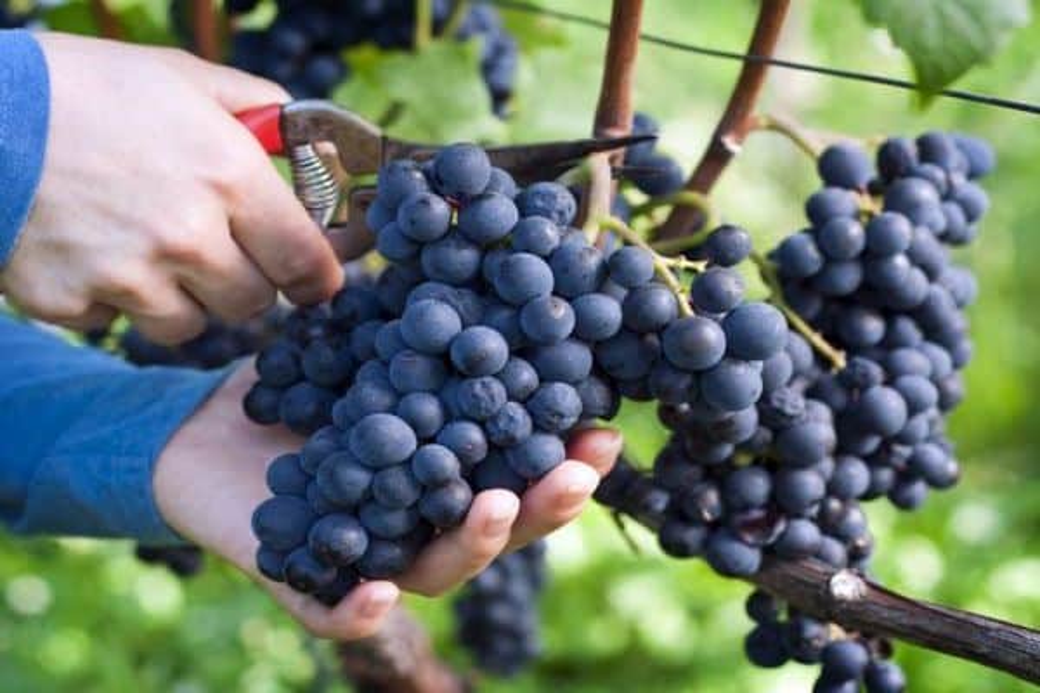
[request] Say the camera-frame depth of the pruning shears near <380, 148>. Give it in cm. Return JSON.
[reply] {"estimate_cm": 79.9}
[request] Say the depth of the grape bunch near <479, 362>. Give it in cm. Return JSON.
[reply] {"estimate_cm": 66.6}
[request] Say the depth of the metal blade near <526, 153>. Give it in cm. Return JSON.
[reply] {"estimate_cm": 77.1}
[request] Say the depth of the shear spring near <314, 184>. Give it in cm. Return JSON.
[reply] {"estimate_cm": 79.7}
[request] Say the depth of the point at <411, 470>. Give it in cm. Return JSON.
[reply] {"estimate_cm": 66.5}
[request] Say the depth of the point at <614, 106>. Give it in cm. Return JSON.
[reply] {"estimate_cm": 75.7}
